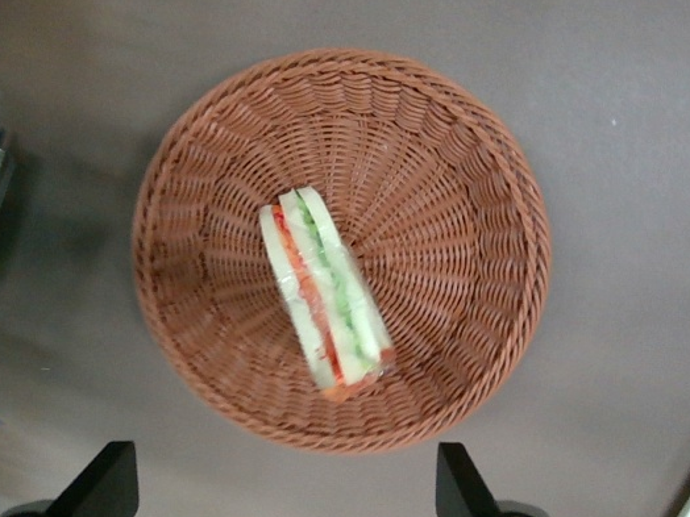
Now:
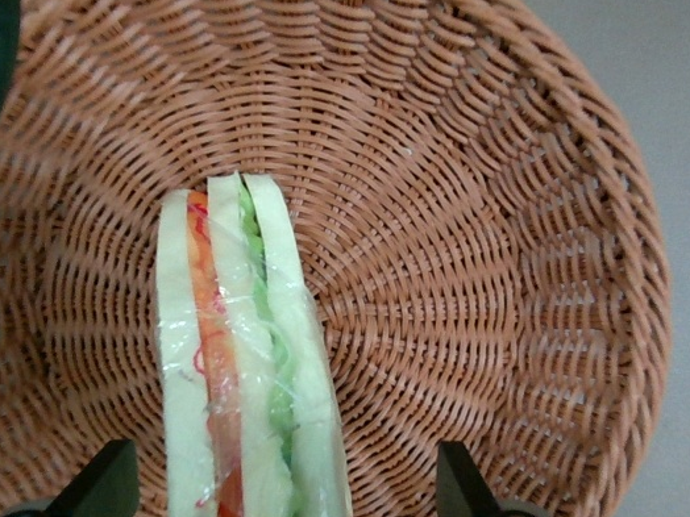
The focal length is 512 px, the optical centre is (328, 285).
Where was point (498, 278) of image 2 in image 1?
[455, 207]
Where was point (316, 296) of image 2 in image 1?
[353, 243]
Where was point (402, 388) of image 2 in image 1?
[413, 282]
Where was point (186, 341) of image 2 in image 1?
[293, 286]
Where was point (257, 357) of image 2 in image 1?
[326, 285]
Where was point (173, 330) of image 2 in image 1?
[285, 282]
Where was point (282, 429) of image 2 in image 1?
[344, 313]
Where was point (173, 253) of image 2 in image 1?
[272, 242]
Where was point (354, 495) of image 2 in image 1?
[401, 346]
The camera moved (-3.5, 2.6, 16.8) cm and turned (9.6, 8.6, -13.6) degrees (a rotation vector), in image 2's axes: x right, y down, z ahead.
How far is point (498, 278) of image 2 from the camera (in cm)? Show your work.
In image 1: (455, 207)
Lens distortion: small
With the camera's turn undone = (455, 207) rotated by (-9.6, -8.6, 13.6) degrees = (380, 316)
Disparity in x = 380 - 498 = -118 px
Pixels from centre = 380 - 328 = 52 px
Depth = (focal length × move right - pixels from centre × move ahead) / disparity = (512 × (-3.5) - 52 × 16.8) / (-118) = (-1792 - 873.6) / (-118) = -2665.6 / (-118) = 22.6 cm
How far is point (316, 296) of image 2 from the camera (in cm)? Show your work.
In image 1: (353, 243)
Lens distortion: small
With the camera's turn undone = (353, 243) rotated by (-9.6, -8.6, 13.6) degrees = (276, 326)
Disparity in x = 276 - 316 = -40 px
Pixels from centre = 276 - 328 = -52 px
Depth = (focal length × move right - pixels from centre × move ahead) / disparity = (512 × (-3.5) - (-52) × 16.8) / (-40) = (-1792 - (-873.6)) / (-40) = -918.4 / (-40) = 23.0 cm
